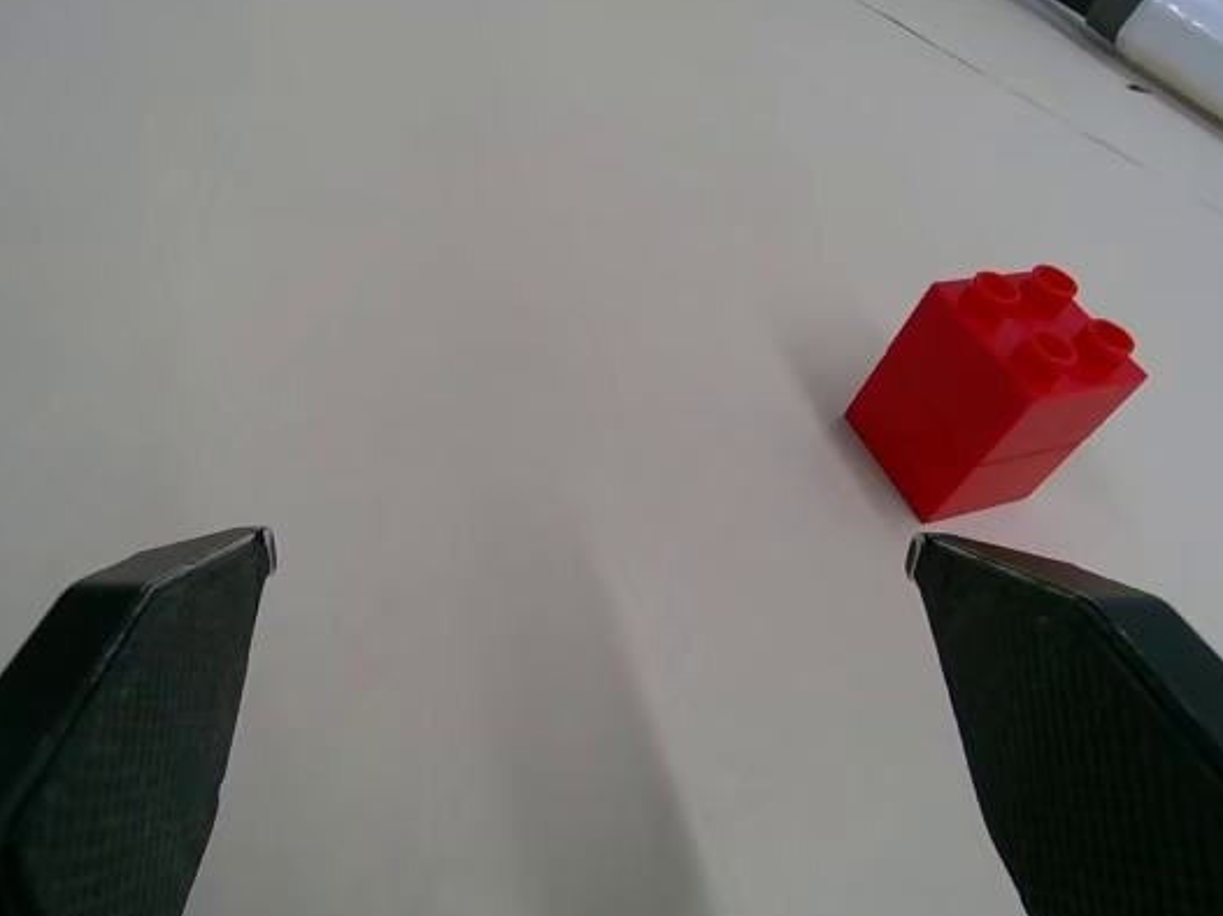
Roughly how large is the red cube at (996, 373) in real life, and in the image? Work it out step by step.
Real size ≈ 4.8 cm
Endpoints: (890, 480), (1074, 296)
Apparent size = √((1074 - 890)² + (480 - 296)²) = 260 px
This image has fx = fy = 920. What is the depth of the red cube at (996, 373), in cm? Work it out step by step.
Depth = focal length × real size / apparent size = 920 × 4.8 / 260 = 17.0 cm
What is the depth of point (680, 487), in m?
0.174
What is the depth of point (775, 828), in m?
0.132
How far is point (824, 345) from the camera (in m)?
0.210
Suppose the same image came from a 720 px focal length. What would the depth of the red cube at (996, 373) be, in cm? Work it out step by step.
Depth = focal length × real size / apparent size = 720 × 4.8 / 260 = 13.3 cm
